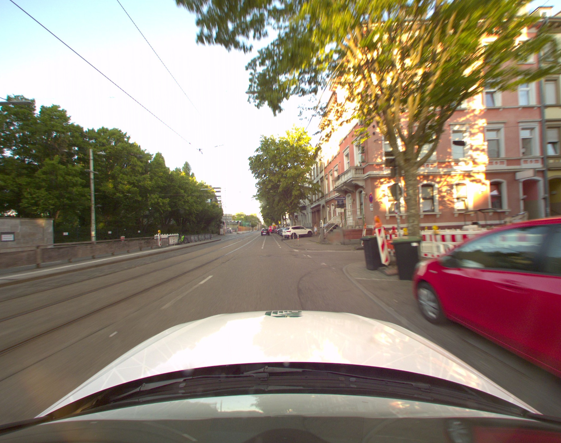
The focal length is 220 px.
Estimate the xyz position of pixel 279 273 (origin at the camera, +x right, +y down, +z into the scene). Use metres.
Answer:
(-0.05, 1.68, 7.24)

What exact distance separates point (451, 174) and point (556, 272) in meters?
18.4

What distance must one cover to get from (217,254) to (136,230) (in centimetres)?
2681

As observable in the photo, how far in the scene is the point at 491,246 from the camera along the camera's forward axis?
237 cm

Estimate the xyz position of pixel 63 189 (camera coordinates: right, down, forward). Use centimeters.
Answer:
(-2159, -312, 2234)

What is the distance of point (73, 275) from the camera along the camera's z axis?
8569mm

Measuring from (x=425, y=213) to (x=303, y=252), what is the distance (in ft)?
33.0

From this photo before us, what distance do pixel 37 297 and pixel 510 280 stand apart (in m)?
8.83

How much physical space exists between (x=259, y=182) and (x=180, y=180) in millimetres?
17620

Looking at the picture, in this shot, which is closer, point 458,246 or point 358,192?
point 458,246

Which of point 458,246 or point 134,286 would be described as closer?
point 458,246

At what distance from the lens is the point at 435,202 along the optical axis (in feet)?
54.3

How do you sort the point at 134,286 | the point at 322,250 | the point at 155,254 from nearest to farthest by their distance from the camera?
the point at 134,286, the point at 322,250, the point at 155,254

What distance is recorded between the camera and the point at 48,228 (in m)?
20.9

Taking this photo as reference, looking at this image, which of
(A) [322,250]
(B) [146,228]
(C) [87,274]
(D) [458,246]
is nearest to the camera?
(D) [458,246]

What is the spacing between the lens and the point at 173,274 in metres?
7.86

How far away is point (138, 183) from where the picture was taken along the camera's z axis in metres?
29.0

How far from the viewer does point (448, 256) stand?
2774mm

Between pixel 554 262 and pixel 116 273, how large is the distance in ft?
36.2

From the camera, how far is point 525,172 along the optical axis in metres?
15.9

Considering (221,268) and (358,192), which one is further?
(358,192)

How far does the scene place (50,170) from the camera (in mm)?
19961

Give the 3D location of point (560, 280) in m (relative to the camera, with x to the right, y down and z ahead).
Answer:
(2.15, 0.45, 1.72)
